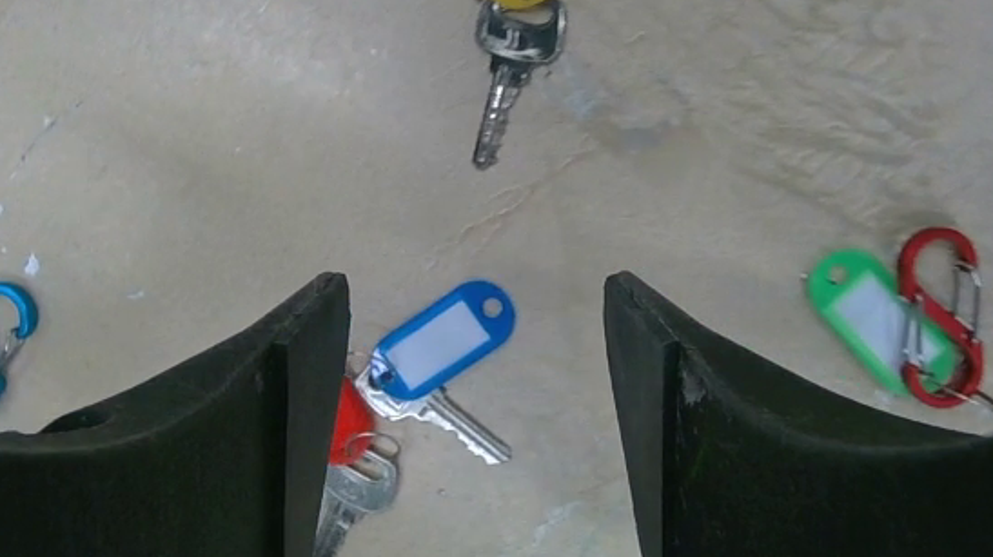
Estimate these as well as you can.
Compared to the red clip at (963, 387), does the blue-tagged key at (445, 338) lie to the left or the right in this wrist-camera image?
Left.
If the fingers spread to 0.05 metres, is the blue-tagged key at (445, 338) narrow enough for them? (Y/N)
Y.
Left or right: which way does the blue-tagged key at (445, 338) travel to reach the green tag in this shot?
Right.
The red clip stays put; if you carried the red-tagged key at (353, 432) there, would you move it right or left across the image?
Right.
